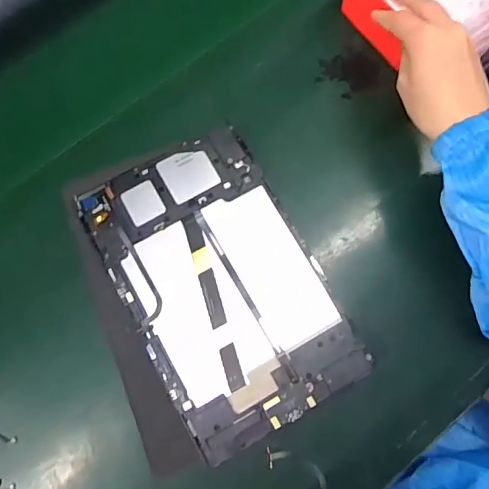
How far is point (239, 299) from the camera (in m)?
0.374
